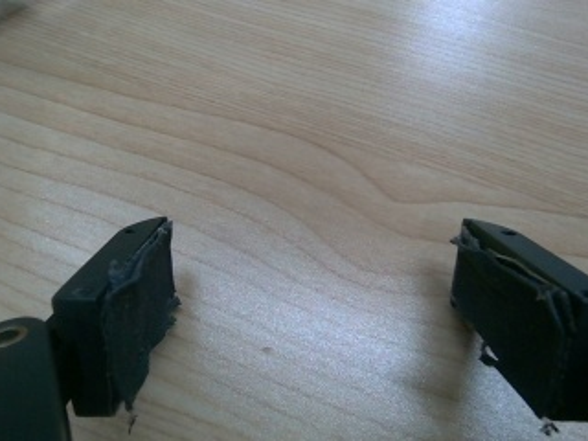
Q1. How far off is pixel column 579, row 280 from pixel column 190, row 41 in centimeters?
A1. 14.8

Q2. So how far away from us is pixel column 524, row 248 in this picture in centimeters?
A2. 8.0

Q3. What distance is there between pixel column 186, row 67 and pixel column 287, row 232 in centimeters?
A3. 7.9

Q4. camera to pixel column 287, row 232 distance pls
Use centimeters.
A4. 11.7

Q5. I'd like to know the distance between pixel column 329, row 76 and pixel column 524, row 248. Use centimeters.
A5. 9.6

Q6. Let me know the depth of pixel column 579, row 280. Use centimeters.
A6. 6.9

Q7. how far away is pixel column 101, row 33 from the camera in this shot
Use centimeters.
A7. 15.6

